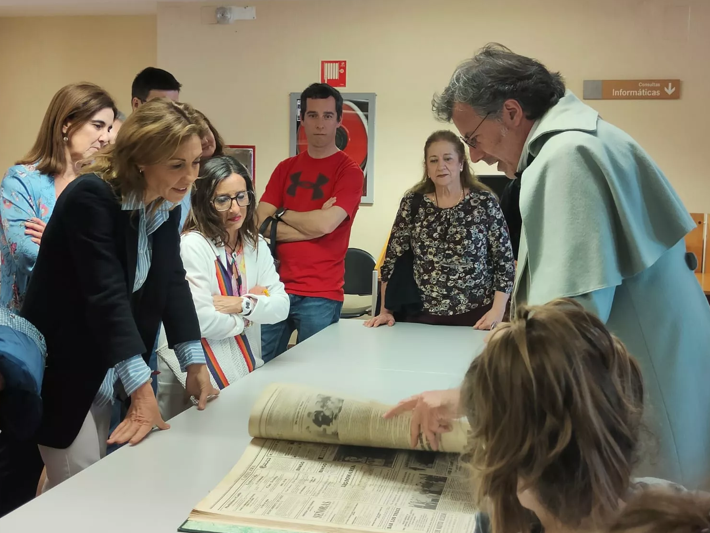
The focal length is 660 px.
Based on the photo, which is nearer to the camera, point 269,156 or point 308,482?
point 308,482

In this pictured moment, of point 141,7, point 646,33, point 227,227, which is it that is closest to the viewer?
point 227,227

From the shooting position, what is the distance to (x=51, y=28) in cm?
577

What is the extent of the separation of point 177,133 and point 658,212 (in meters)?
0.92

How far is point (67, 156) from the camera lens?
2060mm

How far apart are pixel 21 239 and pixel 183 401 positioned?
2.16 ft

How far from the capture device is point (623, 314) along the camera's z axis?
1.11 meters

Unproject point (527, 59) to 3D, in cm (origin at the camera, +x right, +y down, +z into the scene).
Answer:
(35, -43, 137)

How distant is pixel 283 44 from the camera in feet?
16.5

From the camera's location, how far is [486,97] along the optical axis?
1.35m

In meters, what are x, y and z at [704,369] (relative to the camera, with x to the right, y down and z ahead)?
(0.60, 0.18, 1.13)

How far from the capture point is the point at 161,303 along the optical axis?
154 cm

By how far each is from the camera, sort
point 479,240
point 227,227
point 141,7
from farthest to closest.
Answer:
point 141,7 → point 479,240 → point 227,227

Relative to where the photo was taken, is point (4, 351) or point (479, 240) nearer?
point (4, 351)

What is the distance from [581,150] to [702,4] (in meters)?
4.26

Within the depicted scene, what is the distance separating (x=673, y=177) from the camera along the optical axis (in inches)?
183

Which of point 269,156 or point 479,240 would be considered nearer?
point 479,240

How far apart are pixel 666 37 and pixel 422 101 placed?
1.71m

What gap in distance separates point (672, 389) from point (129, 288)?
1076mm

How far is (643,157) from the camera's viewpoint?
3.62 ft

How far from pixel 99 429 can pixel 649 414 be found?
1108mm

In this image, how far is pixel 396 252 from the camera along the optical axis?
271 centimetres

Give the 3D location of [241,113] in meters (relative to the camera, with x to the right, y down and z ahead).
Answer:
(-0.87, -1.18, 5.14)
